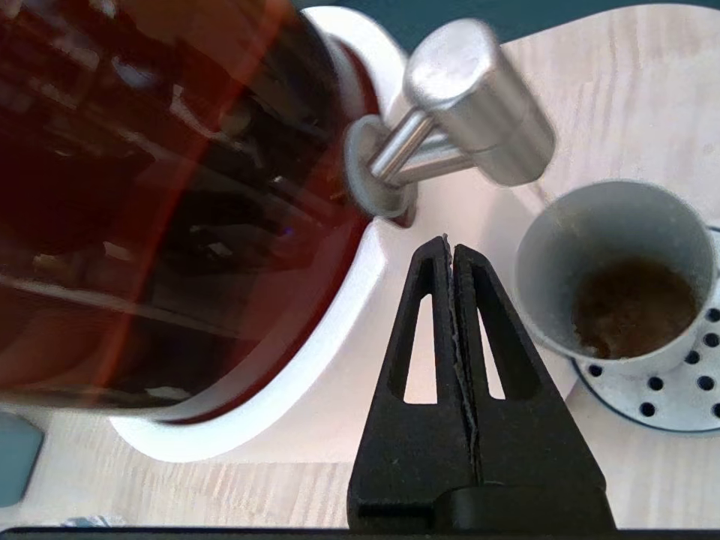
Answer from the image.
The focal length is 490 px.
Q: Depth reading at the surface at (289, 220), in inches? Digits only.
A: 6.2
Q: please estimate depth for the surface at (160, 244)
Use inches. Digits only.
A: 5.5
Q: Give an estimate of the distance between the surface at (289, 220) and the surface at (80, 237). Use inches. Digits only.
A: 2.2
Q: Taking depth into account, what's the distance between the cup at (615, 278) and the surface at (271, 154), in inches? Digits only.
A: 7.5
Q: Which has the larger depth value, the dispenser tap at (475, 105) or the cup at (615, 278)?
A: cup
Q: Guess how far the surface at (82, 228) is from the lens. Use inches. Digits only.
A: 5.0
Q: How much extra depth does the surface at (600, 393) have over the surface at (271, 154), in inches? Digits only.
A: 4.7
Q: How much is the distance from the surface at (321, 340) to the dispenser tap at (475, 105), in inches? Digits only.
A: 3.4
